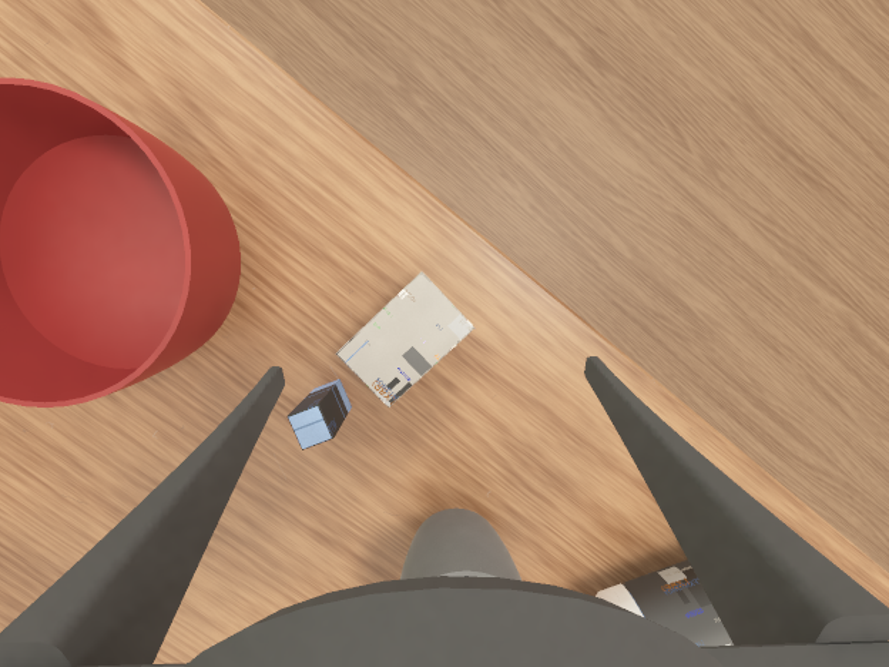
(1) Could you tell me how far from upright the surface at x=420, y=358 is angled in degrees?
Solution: Approximately 90°.
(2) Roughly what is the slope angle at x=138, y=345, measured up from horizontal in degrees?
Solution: Approximately 0°.
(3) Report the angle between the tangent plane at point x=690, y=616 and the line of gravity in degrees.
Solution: Approximately 33°.
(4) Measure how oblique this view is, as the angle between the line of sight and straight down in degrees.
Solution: Approximately 9°.
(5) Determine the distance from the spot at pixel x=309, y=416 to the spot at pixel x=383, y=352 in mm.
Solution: Approximately 53 millimetres.
